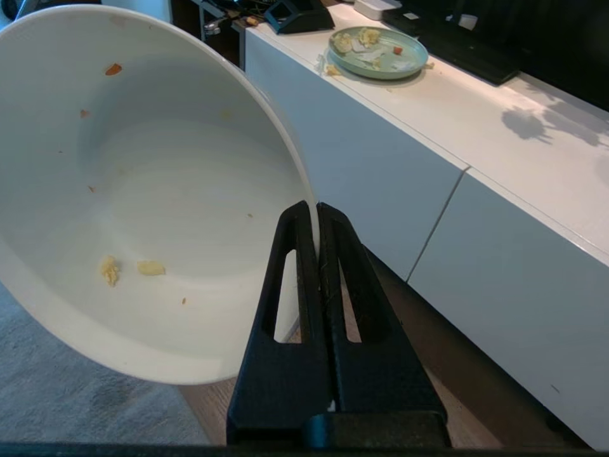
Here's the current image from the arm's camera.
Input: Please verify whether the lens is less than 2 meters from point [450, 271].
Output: yep
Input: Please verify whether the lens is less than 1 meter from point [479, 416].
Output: yep
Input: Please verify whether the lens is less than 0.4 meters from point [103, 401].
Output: nope
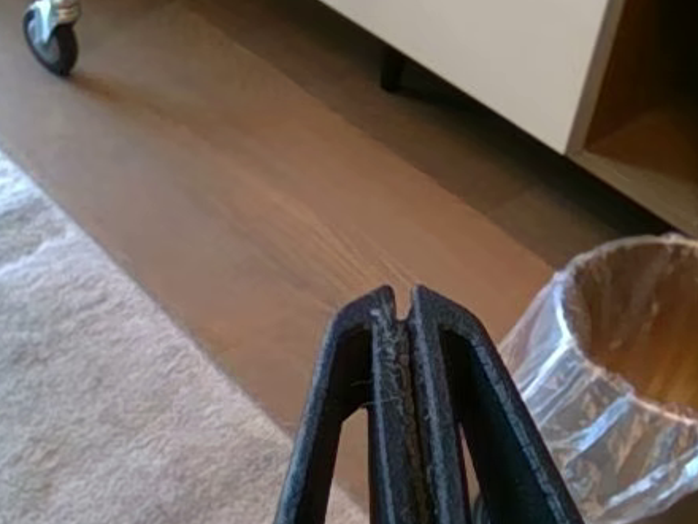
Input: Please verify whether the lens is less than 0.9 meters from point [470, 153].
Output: nope
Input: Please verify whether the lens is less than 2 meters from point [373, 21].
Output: yep
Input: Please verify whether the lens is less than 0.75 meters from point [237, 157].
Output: nope
